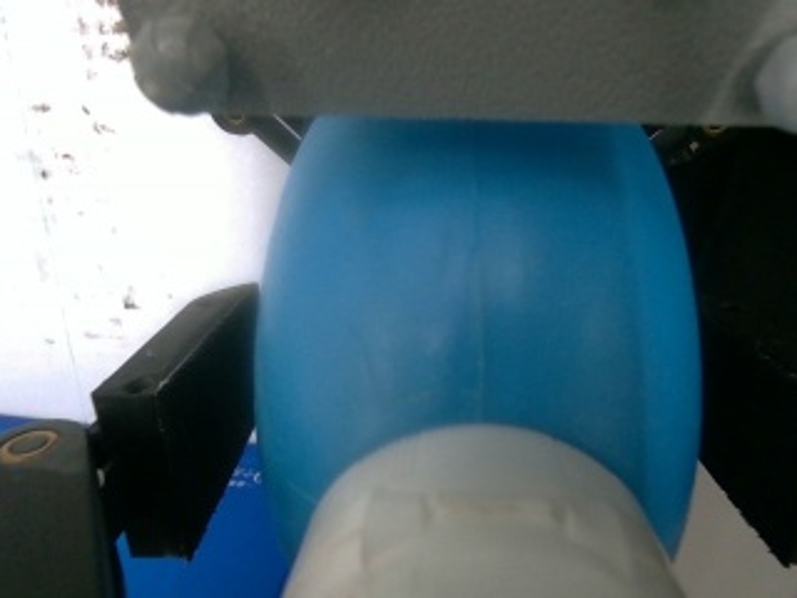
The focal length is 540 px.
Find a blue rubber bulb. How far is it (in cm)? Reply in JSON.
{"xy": [476, 300], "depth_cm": 6.4}
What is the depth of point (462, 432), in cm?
6.2
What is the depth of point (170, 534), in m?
0.08
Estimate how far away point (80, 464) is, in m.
0.06
